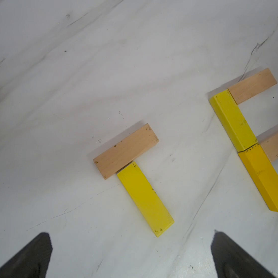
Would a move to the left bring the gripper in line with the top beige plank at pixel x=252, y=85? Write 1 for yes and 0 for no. 0
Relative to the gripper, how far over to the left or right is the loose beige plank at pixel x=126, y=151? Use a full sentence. To line the gripper up with the loose beige plank at pixel x=126, y=151, it needs to move 0.008m to the left.
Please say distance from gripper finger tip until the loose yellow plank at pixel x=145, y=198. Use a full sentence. Measured at the fingertips, my distance to the loose yellow plank at pixel x=145, y=198 is 0.123m.
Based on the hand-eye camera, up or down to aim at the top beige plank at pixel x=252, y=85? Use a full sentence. In the wrist camera frame, the gripper points at the top beige plank at pixel x=252, y=85 by going up.
